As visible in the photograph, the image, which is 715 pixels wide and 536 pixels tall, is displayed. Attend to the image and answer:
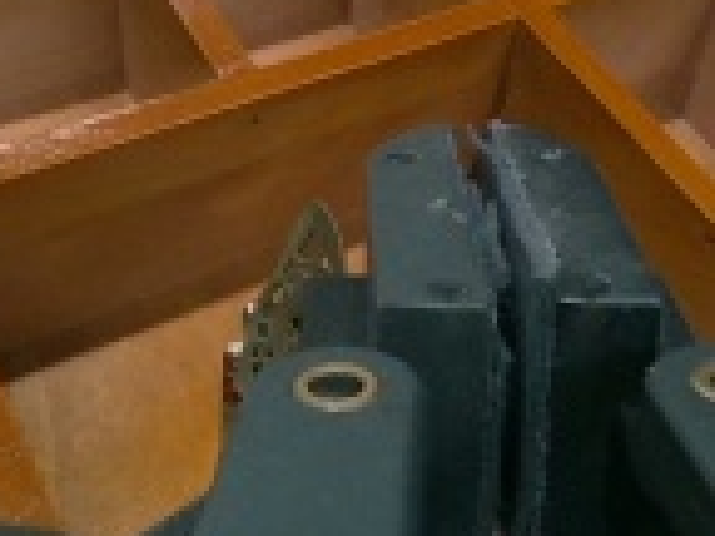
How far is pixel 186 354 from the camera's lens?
216 millimetres

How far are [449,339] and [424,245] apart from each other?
11 millimetres

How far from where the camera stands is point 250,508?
63mm

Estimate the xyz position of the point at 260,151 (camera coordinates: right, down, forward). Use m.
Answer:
(-0.018, -0.022, 0.204)

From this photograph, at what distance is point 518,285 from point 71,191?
0.383ft

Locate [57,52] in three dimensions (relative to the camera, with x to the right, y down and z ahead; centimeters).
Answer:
(-6.8, -4.9, 24.1)

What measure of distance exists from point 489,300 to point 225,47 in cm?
13.1

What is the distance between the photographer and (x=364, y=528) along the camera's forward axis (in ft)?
0.20

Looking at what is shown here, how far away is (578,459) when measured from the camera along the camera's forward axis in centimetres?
8.3

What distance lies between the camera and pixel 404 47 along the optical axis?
207 mm

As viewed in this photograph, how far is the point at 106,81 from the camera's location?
25.3 cm

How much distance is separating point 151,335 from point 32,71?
0.07 m

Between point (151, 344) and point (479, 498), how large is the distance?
0.466ft

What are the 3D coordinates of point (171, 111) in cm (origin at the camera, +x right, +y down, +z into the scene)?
(-3.3, -2.8, 18.8)

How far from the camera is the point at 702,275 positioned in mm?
198

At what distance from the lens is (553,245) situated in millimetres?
87

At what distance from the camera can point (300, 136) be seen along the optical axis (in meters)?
0.21
